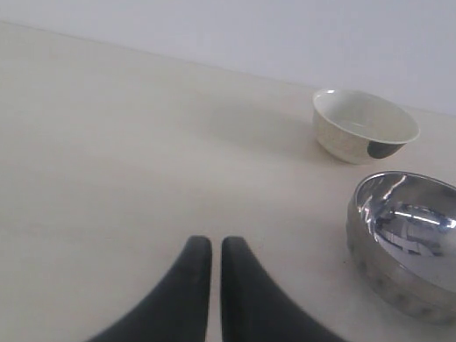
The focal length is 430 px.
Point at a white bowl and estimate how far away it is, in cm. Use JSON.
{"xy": [365, 127], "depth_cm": 54.1}
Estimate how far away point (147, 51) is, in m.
0.665
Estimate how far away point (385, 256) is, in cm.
29.9
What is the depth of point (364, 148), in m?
0.454
